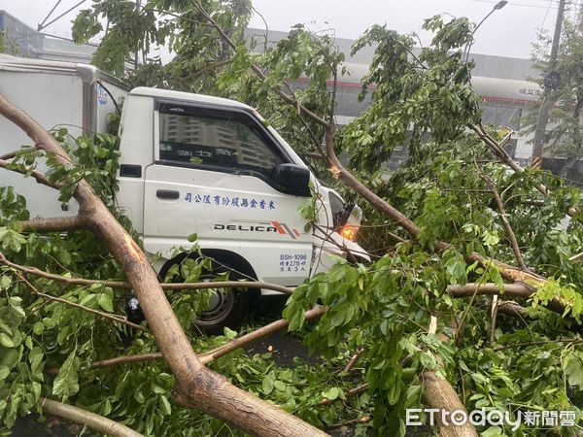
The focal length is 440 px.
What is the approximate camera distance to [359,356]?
79.5 inches

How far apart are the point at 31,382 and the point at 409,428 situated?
169cm

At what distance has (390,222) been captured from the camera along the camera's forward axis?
12.3 feet

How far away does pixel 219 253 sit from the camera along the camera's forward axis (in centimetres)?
346

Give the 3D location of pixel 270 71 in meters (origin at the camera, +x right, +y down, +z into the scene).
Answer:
(-0.18, -1.29, 3.84)

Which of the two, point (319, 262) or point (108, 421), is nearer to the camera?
point (108, 421)

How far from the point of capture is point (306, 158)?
4656 mm

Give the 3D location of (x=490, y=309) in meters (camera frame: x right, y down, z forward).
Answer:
(1.21, 0.55, 2.68)

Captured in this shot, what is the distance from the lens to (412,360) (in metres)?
1.57

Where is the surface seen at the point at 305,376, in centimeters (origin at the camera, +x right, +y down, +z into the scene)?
(7, 82, 230)

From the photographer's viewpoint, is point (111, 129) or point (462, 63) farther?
point (462, 63)

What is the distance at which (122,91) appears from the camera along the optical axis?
3.78 meters

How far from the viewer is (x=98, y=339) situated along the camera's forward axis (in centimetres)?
223

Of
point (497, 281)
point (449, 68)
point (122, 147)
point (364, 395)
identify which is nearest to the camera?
point (497, 281)

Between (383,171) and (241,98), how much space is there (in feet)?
5.44

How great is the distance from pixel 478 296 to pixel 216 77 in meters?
3.49

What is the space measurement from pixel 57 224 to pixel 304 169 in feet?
5.68

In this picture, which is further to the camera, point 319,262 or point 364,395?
point 319,262

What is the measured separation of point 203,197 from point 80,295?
1471mm

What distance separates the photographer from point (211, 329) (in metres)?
3.58

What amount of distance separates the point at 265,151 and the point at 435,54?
93.9 inches

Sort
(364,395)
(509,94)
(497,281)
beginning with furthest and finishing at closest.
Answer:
(509,94), (364,395), (497,281)

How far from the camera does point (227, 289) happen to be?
138 inches
